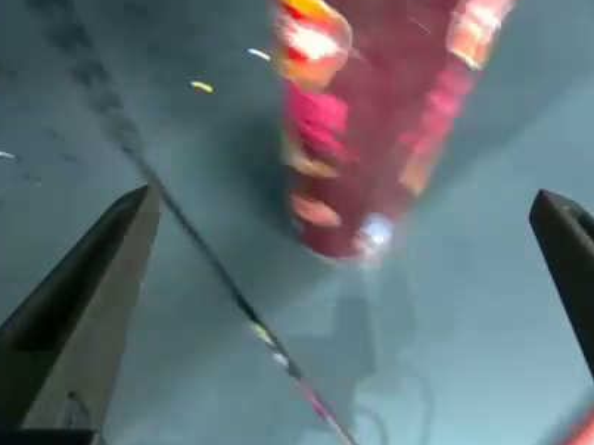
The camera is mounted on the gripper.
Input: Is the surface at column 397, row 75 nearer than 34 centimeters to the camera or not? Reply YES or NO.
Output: YES
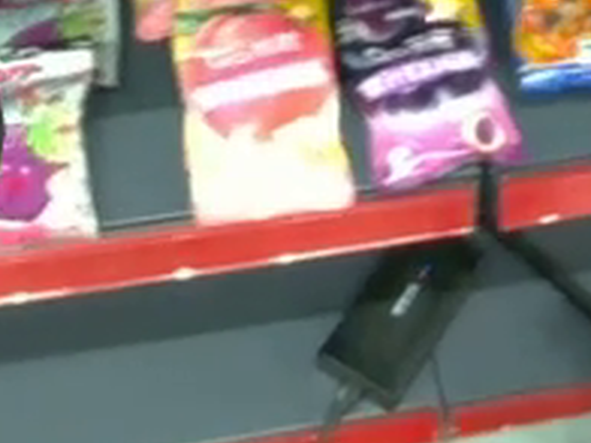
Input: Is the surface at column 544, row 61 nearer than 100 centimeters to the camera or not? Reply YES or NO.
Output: YES
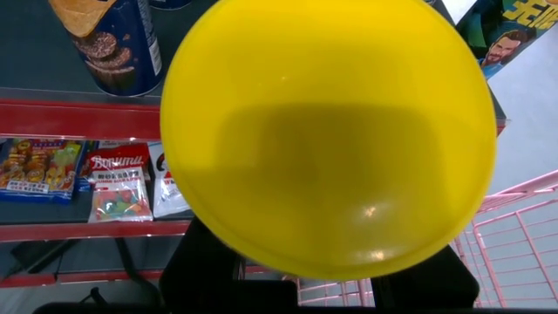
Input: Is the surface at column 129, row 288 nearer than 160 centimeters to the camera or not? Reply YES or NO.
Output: YES
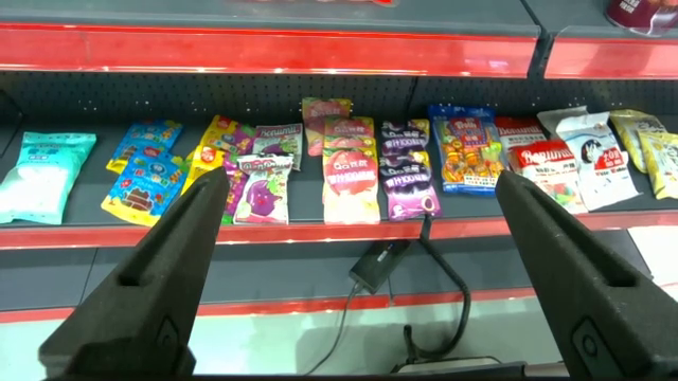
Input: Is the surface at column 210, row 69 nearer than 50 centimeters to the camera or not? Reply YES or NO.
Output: YES
